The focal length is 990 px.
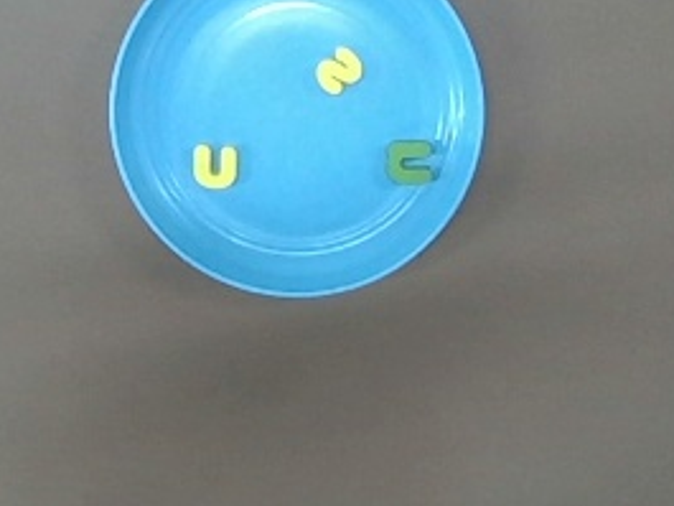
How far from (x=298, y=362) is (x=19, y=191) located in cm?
18.6

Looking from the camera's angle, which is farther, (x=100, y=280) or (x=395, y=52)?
(x=100, y=280)

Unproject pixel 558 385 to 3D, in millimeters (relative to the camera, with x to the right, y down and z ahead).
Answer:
(129, 76, 587)

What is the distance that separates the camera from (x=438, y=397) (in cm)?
58.6

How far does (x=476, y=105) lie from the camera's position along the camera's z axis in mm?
514

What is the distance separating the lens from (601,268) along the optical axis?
57.0 cm

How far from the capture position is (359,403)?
23.05 inches

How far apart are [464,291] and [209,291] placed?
0.476ft

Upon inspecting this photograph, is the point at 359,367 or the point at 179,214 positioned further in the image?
the point at 359,367

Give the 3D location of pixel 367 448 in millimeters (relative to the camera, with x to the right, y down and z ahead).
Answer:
(18, 114, 593)

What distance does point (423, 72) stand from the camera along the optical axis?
0.528 m

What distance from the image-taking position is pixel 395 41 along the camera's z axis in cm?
52.4

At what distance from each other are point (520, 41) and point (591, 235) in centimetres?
11.8

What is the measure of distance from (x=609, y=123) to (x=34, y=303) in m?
0.340

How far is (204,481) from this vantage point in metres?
0.595

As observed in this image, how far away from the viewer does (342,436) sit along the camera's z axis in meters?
0.590
